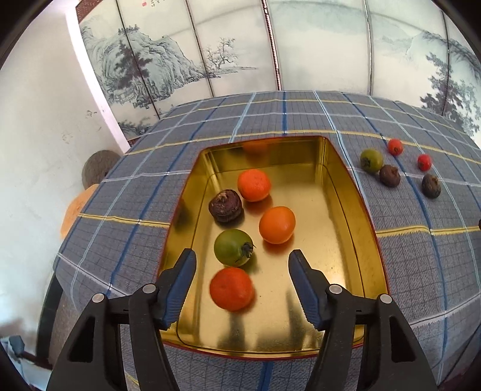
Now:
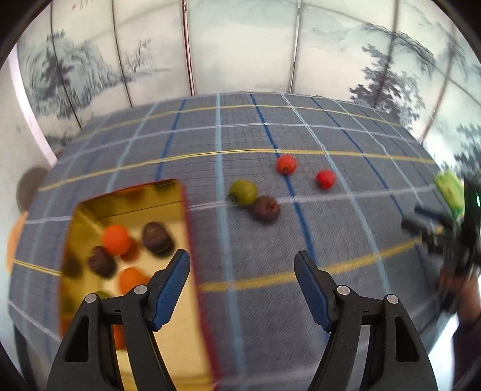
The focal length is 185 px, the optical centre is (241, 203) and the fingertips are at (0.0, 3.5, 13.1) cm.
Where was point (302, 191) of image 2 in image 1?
[409, 169]
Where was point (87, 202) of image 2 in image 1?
[216, 148]
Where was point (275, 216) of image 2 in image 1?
[397, 182]
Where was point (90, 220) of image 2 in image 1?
[212, 169]
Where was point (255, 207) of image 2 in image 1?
[383, 172]
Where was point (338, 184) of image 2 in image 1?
[432, 169]
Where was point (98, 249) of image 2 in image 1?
[230, 191]
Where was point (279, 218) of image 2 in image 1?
[399, 185]
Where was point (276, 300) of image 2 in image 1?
[410, 248]
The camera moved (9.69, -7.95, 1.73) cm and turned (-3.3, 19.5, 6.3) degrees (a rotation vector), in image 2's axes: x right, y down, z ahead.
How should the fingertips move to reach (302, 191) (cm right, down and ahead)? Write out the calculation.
Match in image 1: (409, 169)
Lens distortion: too large to triangulate
Depth ≈ 26.9 cm
Right of the camera ≈ 9.3 cm
Down from the camera ≈ -1.9 cm
Offset = (right, down, depth) − fingertips = (9.3, -1.9, 26.9) − (0.0, 3.5, 13.1) = (9.3, -5.4, 13.8) cm
Is that point where the fingertips would close? no
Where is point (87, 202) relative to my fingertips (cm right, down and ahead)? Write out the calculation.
Match in image 1: (216, 148)
Lens distortion: large, but it has little effect on this depth
Without the rotation = (216, 148) rotated by (3.3, -19.5, -6.3) degrees = (137, 136)
Shift in y = 136 − 202 = -66 px
Pixels from centre = 136 − 203 = -67 px
Depth = (focal length × move down − pixels from centre × move ahead) ÷ shift = (185 × (-7.95) − (-67) × 1.73) ÷ (-66) = (-1470.75 − (-115.91)) ÷ (-66) = -1354.84 ÷ (-66) = 20.5 cm
Right of the camera ≈ -23.0 cm
Down from the camera ≈ -0.2 cm
Offset = (right, down, depth) − fingertips = (-23.0, -0.2, 20.5) − (0.0, 3.5, 13.1) = (-23.0, -3.7, 7.4) cm
Is that point where the fingertips would close? no
